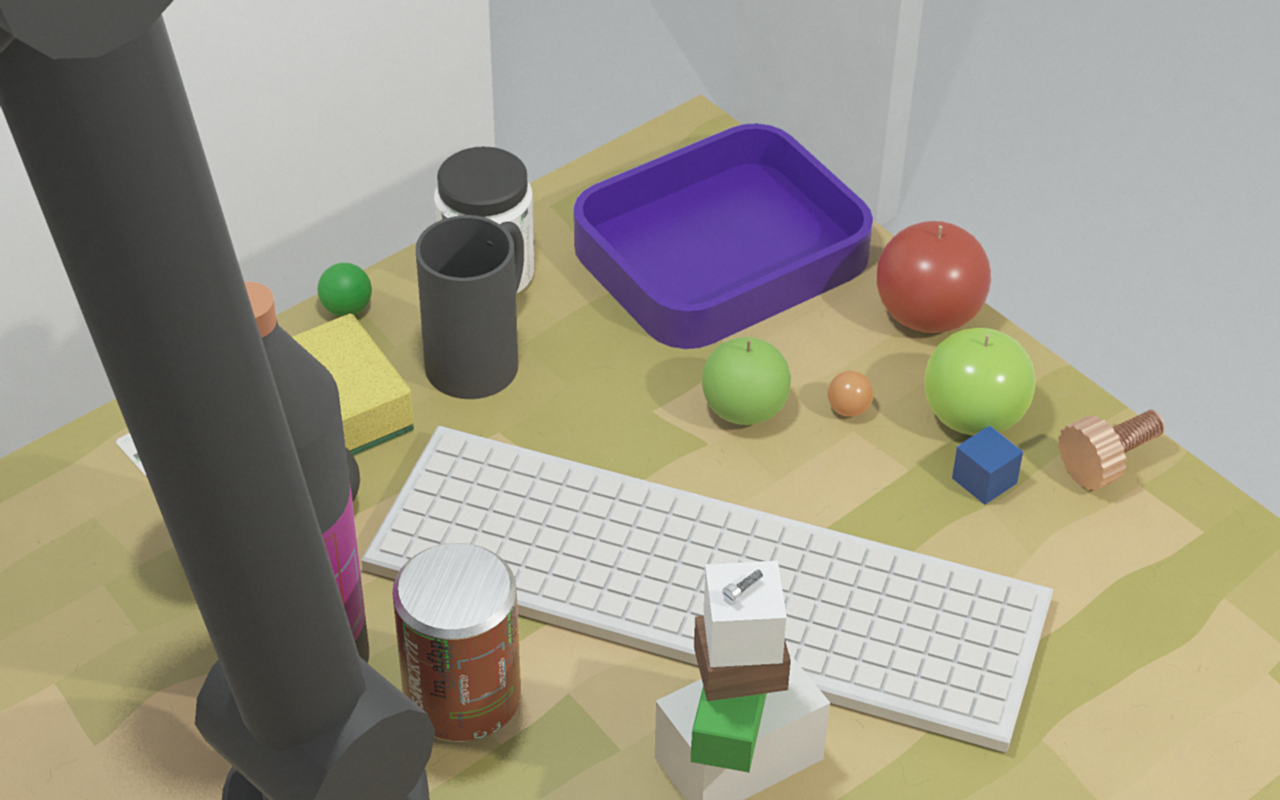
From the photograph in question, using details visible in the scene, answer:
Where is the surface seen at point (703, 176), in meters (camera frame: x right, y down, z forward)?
(0.050, -0.175, 1.779)

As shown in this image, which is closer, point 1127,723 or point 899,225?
point 1127,723

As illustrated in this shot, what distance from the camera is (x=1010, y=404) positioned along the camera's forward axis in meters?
1.55

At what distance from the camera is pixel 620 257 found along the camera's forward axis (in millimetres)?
1665

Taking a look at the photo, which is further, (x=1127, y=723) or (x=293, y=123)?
(x=293, y=123)

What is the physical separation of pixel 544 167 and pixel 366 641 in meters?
1.81

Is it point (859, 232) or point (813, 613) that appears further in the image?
point (859, 232)

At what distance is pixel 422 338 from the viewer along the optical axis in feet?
5.28

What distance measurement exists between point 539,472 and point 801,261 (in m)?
0.27

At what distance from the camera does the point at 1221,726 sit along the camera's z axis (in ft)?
4.67

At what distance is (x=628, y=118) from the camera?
10.696 ft

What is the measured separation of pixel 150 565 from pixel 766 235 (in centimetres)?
53.4

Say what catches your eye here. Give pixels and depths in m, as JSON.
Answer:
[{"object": "tray", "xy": [721, 235], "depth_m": 1.737}, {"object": "keyboard", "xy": [656, 554], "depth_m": 1.495}]

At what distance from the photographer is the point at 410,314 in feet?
5.50

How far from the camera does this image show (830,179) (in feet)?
5.67

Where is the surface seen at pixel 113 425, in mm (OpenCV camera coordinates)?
(-369, 18, 1594)

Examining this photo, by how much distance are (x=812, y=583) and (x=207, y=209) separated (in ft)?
2.07

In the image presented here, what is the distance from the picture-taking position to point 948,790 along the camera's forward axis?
1.39m
